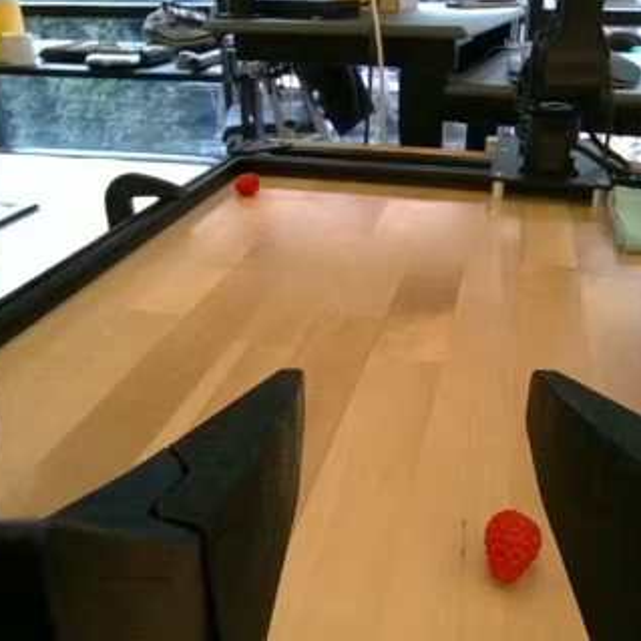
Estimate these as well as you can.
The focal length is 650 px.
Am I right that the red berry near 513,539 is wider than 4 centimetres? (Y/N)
N
